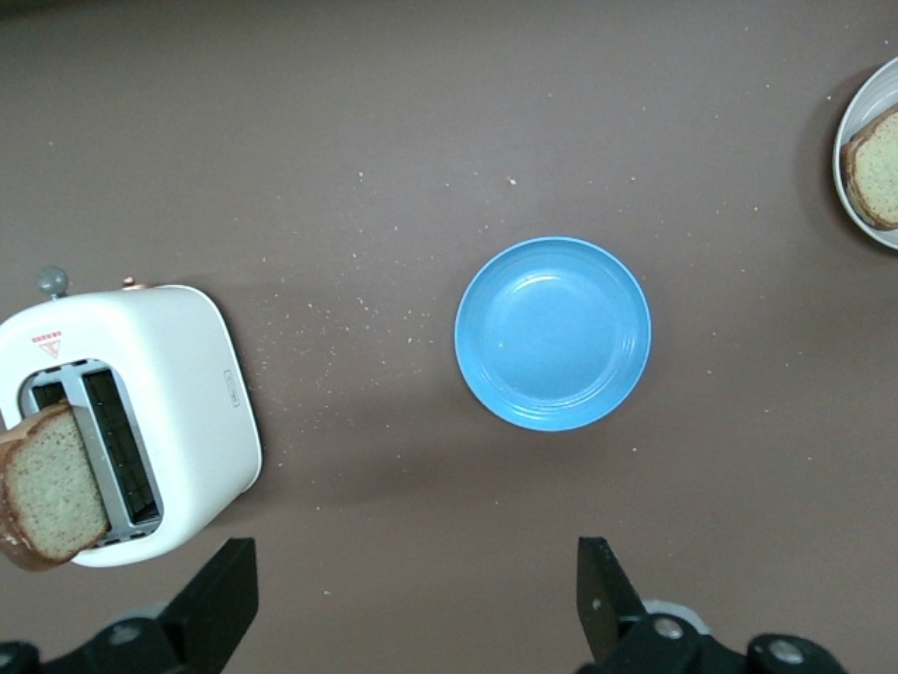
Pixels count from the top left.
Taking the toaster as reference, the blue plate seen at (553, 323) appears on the right side in the photo.
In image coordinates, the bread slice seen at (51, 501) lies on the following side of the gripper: left.
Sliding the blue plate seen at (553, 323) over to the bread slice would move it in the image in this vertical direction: down.
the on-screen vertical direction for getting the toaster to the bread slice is down
